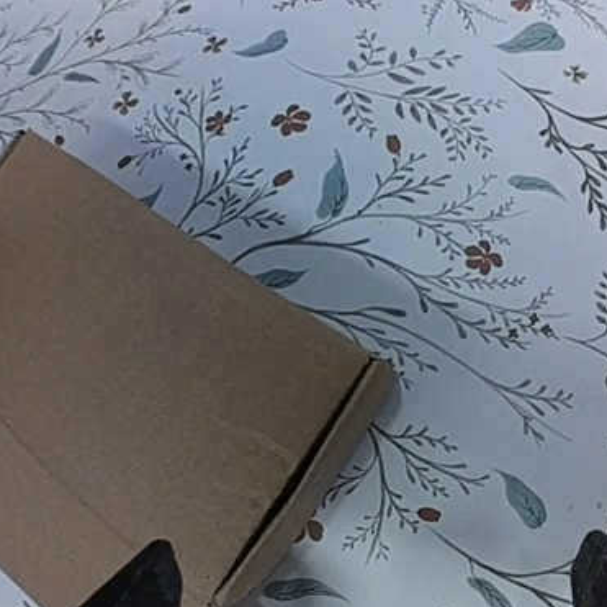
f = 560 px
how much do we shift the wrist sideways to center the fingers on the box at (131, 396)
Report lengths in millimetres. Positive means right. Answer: -77
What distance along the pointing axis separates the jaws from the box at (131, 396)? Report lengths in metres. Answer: 0.074
